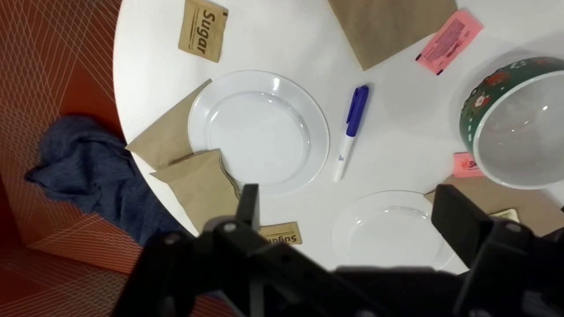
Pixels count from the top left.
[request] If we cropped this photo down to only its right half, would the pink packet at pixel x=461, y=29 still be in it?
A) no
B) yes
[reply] B
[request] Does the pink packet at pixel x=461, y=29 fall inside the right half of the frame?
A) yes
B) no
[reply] A
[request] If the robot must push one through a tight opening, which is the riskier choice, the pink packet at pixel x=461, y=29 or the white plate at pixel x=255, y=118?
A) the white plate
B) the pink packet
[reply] A
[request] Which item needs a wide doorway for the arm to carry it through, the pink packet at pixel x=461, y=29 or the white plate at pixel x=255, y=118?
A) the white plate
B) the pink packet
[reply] A
